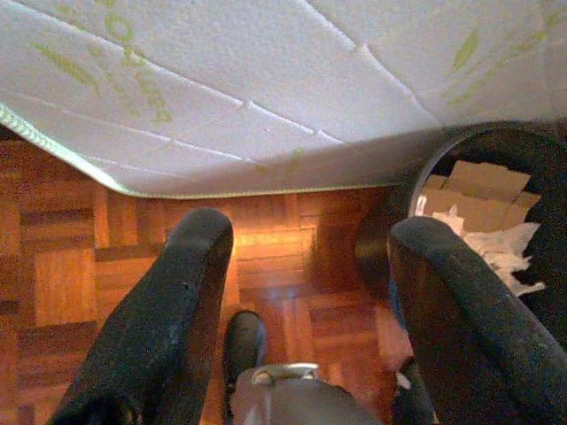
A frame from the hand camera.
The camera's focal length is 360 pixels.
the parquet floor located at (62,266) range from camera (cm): 61.6
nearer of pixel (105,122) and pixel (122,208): pixel (105,122)
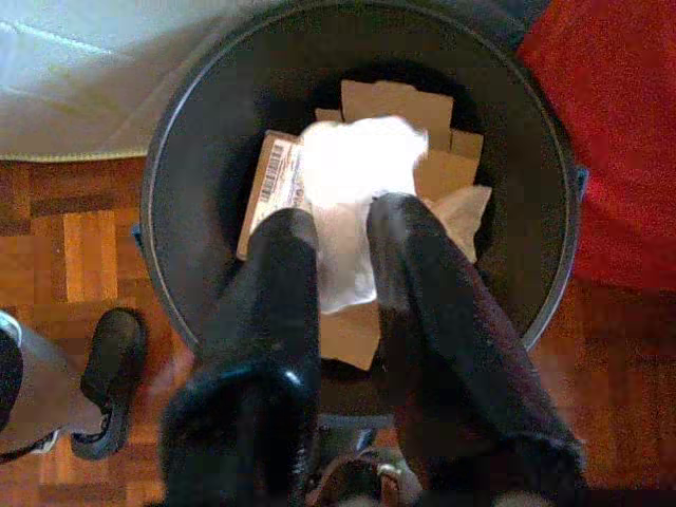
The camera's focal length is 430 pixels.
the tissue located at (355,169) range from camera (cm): 10.9
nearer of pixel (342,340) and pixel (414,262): pixel (414,262)
